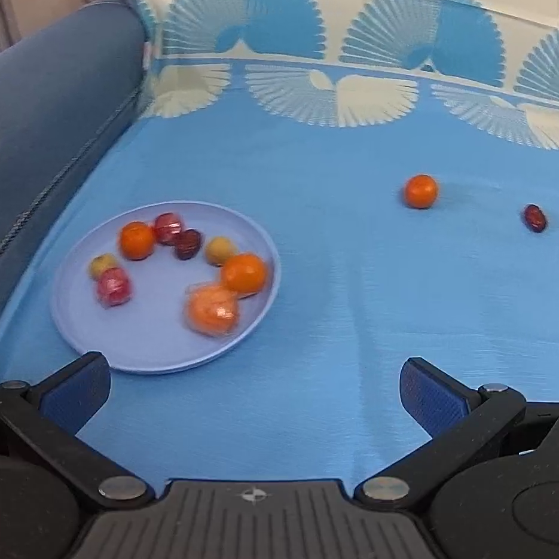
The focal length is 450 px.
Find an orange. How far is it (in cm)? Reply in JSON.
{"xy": [138, 240], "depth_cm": 41.6}
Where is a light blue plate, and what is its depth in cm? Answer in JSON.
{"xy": [144, 334], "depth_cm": 36.1}
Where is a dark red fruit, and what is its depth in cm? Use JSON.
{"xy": [533, 216], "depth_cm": 42.4}
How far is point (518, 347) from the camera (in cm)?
32.7
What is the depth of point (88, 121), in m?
0.538
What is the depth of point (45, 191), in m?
0.457
